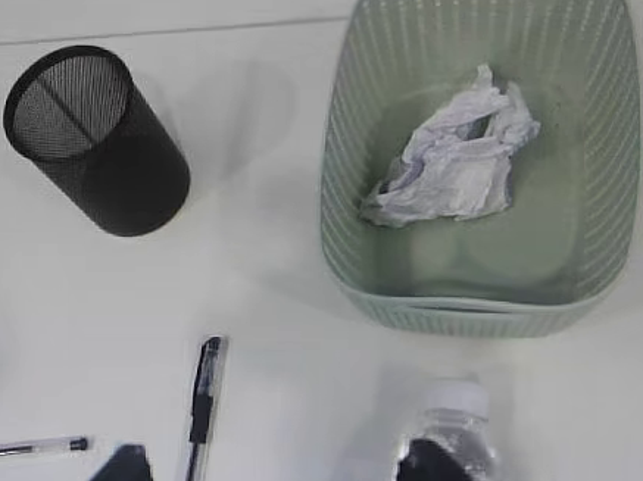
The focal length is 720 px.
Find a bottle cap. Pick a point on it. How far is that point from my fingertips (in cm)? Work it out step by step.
Where the fingertips would meet: pixel (269, 463), depth ~ 12.1 cm
Bottle cap: pixel (458, 394), depth ~ 37.7 cm
Forward = object depth - fingertip depth = 37.7 - 12.1 = 25.6 cm
Right of the fingertips ~ 9.6 cm
Down from the fingertips ~ 1.8 cm
Total distance = sqrt(forward**2 + right**2 + down**2) = sqrt(25.6**2 + 9.6**2 + 1.8**2) = 27.4 cm
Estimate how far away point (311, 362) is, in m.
0.446
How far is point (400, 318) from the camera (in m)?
0.382
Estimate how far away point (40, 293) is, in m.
0.512
